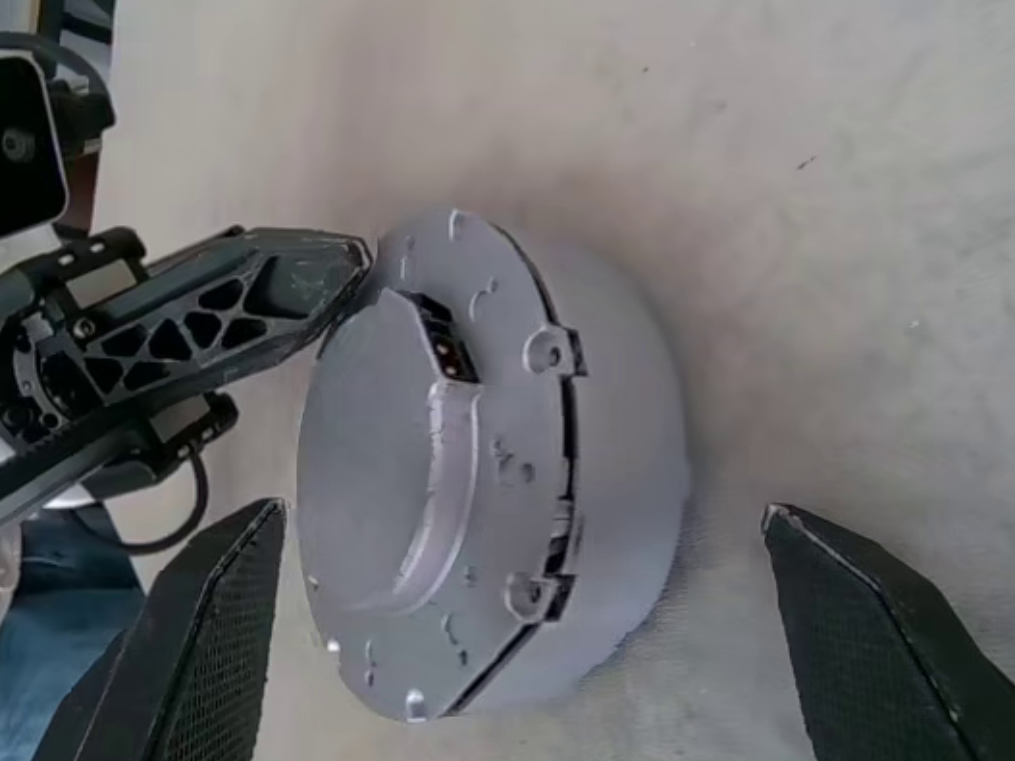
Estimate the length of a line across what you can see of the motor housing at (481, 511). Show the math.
Physical span ~ 7.6 cm
Edges: (435, 719), (543, 241)
Span in pixels = sqrt((543 - 435)**2 + (719 - 241)**2) = 490 px
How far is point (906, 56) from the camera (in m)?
0.099
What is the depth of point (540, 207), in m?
0.157
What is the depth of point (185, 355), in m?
0.159
